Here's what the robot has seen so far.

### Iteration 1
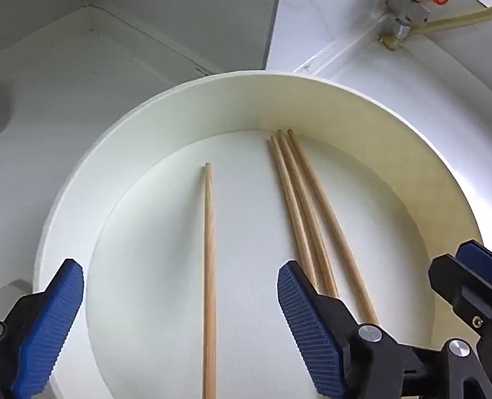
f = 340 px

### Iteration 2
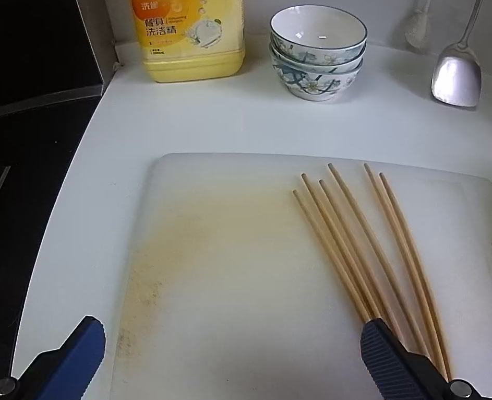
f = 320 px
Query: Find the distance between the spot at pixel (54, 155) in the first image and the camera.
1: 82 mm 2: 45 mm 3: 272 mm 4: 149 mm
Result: 3
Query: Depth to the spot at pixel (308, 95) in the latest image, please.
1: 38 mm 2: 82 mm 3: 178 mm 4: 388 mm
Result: 4
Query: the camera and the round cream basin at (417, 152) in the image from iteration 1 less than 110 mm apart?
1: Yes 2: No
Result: 2
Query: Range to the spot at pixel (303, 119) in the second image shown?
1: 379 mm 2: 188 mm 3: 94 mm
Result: 1
